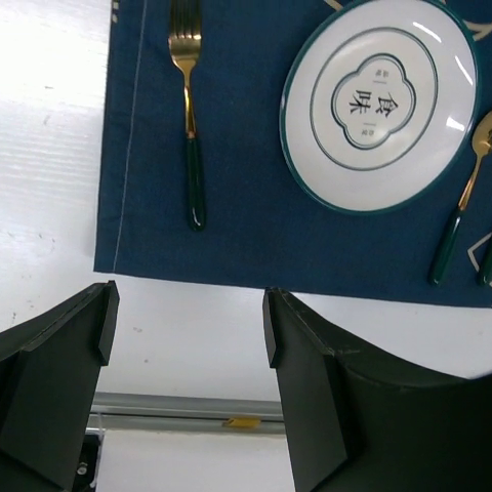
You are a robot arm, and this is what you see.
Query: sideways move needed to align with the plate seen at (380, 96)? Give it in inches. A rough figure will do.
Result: 6 in to the right.
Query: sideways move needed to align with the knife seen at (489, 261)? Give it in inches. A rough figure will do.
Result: 12 in to the right.
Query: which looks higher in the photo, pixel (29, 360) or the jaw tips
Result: The jaw tips.
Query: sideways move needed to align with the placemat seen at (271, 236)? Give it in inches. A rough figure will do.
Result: 3 in to the right.
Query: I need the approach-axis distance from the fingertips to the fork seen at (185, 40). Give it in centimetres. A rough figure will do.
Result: 24 cm.
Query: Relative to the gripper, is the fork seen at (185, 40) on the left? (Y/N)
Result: Y.
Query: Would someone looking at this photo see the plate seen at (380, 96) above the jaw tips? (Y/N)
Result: Y.
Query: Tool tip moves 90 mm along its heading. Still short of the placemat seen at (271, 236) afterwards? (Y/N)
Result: Y.
